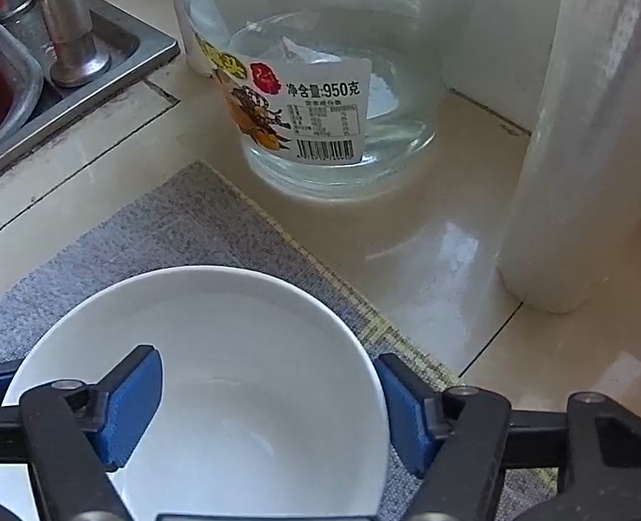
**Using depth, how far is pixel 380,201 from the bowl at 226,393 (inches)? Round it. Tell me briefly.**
My estimate is 5 inches.

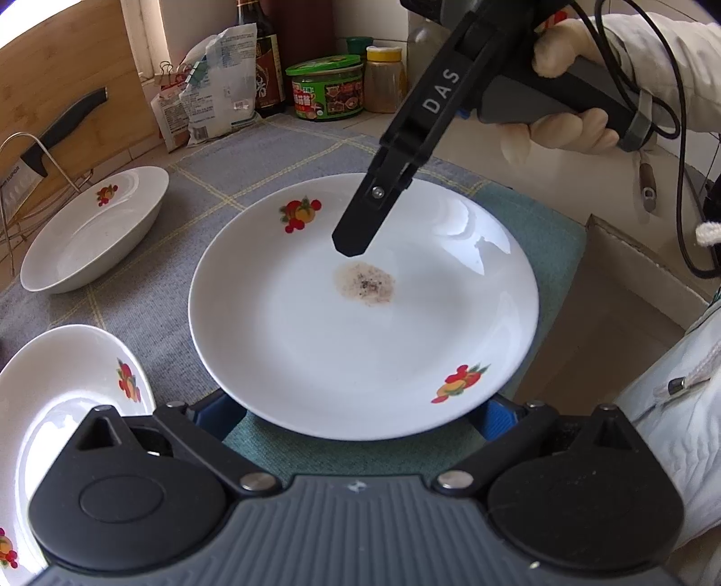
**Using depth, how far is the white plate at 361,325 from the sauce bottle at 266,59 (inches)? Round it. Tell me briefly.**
My estimate is 16 inches.

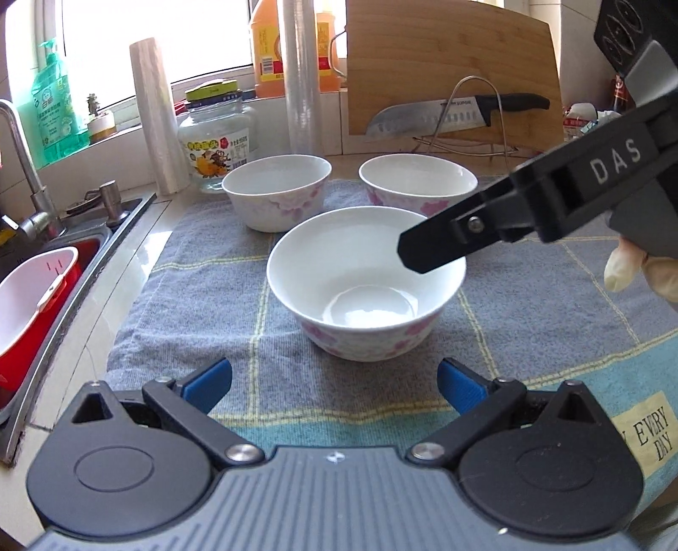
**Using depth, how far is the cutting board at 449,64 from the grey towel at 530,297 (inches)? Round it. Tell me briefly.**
My estimate is 14 inches.

